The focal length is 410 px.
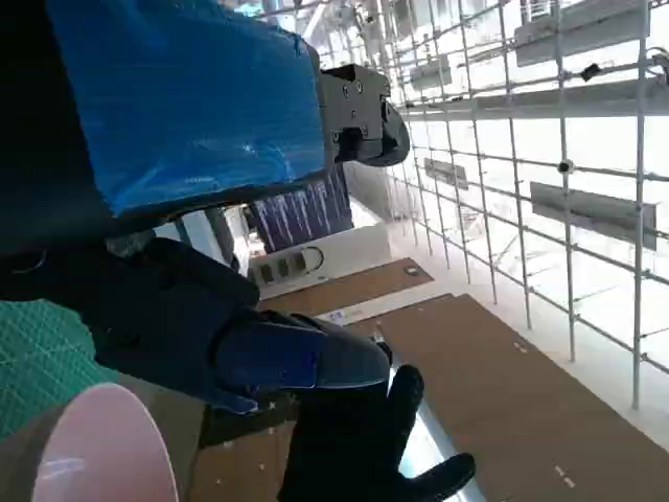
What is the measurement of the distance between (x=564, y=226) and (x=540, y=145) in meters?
0.67

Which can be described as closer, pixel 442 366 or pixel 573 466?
pixel 573 466

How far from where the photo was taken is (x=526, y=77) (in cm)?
312.8

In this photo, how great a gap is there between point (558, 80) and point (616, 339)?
75.18 inches

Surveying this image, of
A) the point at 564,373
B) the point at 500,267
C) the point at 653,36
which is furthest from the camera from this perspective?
the point at 500,267

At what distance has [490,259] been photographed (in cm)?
435.5

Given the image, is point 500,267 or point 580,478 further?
point 500,267

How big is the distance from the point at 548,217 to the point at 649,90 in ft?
4.42

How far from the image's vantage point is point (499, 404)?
2796mm

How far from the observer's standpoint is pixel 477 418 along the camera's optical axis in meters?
2.73

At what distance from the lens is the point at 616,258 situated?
290.1 centimetres

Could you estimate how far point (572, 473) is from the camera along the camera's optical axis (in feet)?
7.31

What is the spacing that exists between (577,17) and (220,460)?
12.037ft

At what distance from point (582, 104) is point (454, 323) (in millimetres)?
2056

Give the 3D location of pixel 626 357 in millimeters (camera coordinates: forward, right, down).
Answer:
(2945, 2129, 751)

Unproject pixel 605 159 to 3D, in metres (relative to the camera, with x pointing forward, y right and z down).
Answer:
(2.699, 1.811, -0.626)

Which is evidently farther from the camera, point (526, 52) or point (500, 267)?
point (500, 267)

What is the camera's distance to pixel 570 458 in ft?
7.57

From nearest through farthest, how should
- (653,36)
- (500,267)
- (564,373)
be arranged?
(653,36)
(564,373)
(500,267)

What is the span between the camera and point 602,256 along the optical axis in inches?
117.60

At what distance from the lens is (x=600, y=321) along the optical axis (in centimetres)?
320.1

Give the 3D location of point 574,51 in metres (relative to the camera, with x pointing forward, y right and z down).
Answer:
(2.588, 1.537, -1.288)

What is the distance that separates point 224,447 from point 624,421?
102.26 inches
